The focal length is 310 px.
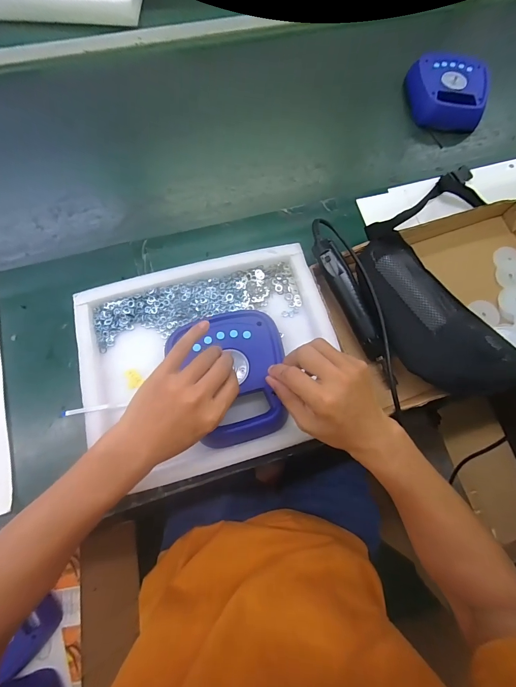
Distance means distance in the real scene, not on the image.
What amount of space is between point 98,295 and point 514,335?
64.1 centimetres

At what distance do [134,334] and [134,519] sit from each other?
0.65 m

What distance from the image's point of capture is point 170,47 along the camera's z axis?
69.3cm

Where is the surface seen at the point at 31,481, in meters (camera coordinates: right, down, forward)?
(-0.306, 0.187, 0.417)

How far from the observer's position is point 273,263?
0.50 metres

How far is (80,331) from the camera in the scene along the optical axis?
443mm

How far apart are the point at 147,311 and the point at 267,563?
0.40 m

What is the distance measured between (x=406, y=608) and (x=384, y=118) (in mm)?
1234

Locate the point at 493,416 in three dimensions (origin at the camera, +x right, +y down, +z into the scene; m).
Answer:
(0.655, 0.204, 0.859)

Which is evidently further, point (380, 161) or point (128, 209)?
point (380, 161)

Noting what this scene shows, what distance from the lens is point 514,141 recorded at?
641 mm

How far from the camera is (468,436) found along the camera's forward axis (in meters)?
0.93

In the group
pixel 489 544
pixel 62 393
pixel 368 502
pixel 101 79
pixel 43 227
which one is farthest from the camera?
pixel 101 79

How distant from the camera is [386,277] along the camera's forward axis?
1.601ft

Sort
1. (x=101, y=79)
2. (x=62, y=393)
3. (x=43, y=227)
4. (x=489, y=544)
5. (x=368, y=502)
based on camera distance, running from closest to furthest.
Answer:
(x=489, y=544), (x=62, y=393), (x=43, y=227), (x=368, y=502), (x=101, y=79)

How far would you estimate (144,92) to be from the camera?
66.6cm

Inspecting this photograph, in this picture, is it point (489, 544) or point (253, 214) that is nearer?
point (489, 544)

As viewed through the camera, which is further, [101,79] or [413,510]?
[101,79]

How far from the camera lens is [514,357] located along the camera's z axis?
17.07 inches

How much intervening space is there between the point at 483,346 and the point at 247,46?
0.82 meters

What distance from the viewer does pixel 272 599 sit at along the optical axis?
0.39 m

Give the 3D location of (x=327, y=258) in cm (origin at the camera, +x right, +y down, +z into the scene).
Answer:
(10.7, -13.2, 47.6)

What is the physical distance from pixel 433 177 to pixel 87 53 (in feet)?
2.52
